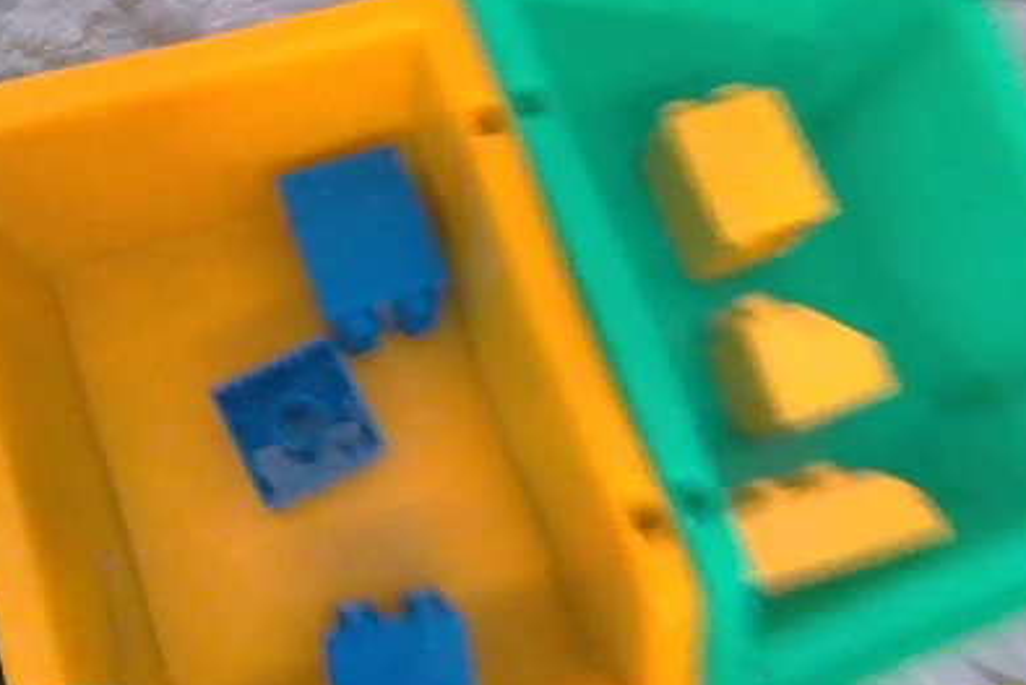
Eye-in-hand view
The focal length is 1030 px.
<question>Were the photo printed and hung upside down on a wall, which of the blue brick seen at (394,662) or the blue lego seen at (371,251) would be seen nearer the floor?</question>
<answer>the blue lego</answer>
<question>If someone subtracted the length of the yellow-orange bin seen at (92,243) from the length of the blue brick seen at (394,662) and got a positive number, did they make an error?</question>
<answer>yes</answer>
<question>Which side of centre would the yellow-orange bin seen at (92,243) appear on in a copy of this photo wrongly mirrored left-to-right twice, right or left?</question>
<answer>left</answer>
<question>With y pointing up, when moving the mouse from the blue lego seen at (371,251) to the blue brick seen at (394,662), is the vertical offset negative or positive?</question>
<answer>negative</answer>
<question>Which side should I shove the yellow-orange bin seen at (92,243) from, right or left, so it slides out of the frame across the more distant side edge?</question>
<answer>left</answer>
